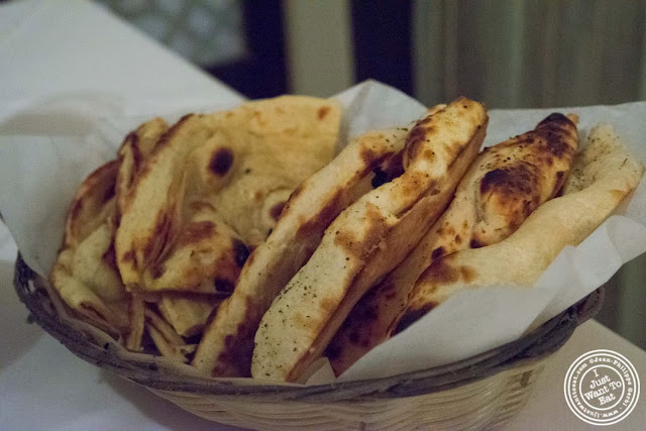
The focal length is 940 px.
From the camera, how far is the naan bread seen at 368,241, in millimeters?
403
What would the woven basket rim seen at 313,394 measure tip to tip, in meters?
0.233
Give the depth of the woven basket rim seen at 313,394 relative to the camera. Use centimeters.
37.7
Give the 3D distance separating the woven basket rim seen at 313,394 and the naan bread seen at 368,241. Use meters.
0.070
